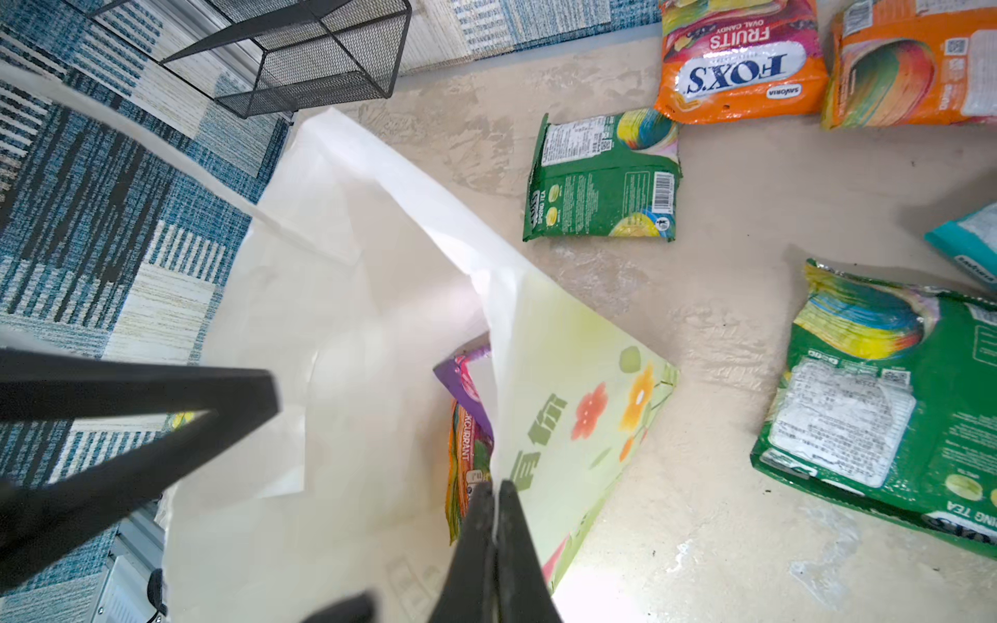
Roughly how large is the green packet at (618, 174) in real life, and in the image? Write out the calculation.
Actual size ≈ 14.6 cm
Edge pixels: (530, 174), (681, 174)
Size in the image = 681 - 530 = 151 px
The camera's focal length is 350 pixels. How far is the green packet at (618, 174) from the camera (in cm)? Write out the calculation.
Depth = focal length × actual size / size in the image = 350 × 14.6 / 151 = 33.8 cm
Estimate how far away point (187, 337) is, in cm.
62.8
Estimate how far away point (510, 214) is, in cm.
41.1
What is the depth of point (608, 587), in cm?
28.2
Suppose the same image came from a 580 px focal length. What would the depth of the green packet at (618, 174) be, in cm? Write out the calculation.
Depth = focal length × actual size / size in the image = 580 × 14.6 / 151 = 56.1 cm
